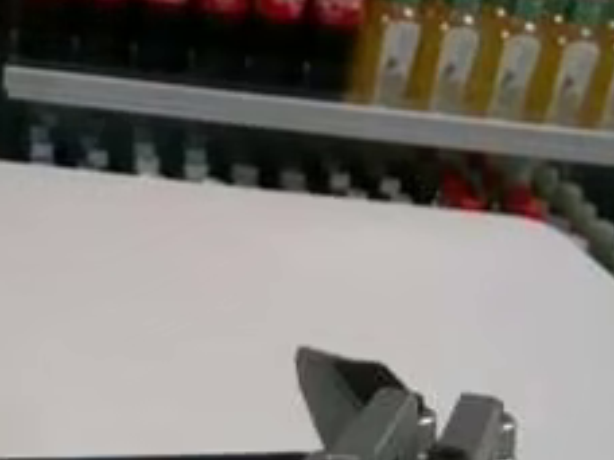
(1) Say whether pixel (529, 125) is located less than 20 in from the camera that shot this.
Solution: no
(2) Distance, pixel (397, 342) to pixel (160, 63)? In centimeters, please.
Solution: 70.6 cm
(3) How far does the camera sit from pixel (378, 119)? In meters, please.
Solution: 1.141 m
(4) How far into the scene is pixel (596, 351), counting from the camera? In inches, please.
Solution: 20.9 in
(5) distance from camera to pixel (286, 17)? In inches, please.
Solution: 43.4 in
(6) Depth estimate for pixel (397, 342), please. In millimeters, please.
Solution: 488 mm
